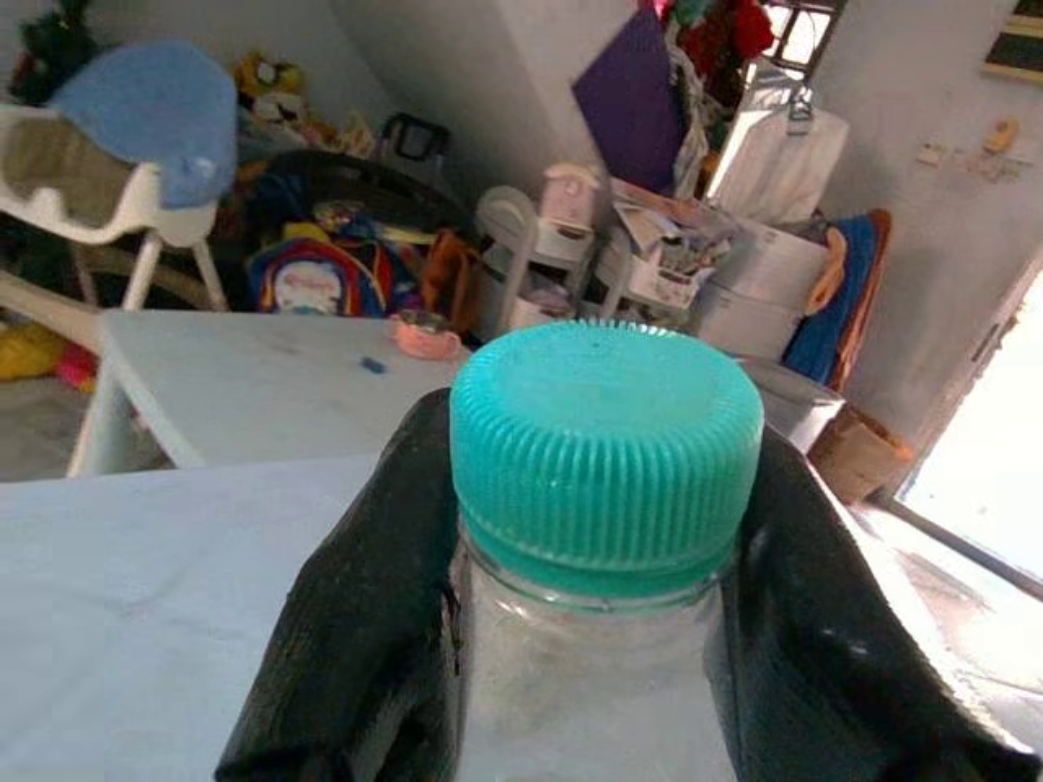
### I'd like to know the width of the teal cap.
[A] 0.030 meters
[B] 0.045 meters
[A]

